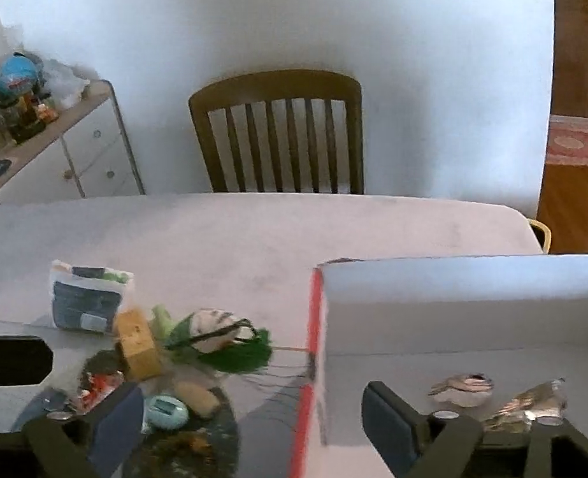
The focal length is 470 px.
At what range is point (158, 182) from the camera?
1390mm

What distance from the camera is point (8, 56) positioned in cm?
112.1

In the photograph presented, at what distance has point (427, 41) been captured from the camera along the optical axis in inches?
41.93

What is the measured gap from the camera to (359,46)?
3.604 ft

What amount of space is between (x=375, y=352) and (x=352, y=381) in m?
0.035

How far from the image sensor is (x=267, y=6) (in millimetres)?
1068

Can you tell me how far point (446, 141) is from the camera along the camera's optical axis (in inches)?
46.99

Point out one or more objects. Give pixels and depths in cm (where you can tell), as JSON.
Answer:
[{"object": "dark glass mat", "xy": [182, 456]}, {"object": "green tasselled toy", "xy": [223, 338], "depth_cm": 42.1}, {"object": "small painted fish-shaped toy", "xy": [460, 386], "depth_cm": 34.8}, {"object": "wooden chair", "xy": [278, 132]}, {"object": "sideboard", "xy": [67, 138], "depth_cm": 104.2}, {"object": "yellow block", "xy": [138, 342], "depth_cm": 43.2}]

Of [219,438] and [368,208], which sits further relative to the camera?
[368,208]

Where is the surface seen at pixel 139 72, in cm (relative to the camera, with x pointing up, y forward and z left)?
(45.6, 119.9, 40.6)

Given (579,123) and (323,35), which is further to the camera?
(579,123)

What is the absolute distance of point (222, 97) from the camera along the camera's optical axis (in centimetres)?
115.6

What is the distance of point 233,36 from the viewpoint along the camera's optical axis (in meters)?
1.120

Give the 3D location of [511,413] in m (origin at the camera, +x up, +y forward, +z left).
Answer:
(-0.123, 0.309, -0.162)

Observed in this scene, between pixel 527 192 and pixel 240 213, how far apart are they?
0.907 meters

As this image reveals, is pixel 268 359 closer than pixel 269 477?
No

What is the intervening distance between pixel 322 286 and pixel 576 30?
8.650 feet

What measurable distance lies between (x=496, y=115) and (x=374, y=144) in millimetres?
333
